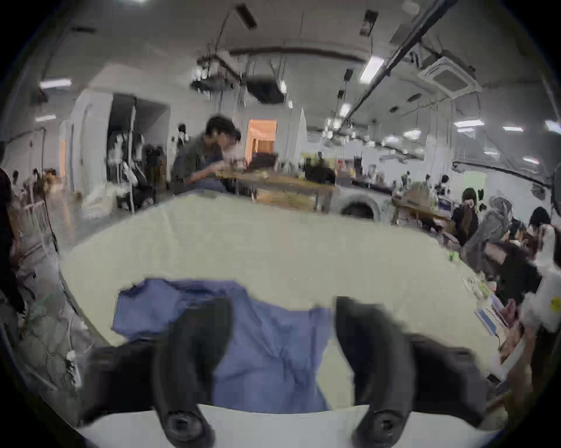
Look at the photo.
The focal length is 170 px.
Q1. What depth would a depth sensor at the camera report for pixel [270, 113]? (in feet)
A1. 17.6

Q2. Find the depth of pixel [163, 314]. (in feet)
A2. 0.8

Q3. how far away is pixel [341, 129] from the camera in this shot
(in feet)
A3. 23.1

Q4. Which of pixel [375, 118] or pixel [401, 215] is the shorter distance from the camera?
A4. pixel [401, 215]

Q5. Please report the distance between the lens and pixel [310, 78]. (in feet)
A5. 18.8

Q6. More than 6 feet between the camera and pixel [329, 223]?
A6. No

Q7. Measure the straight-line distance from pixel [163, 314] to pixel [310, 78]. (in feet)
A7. 29.6

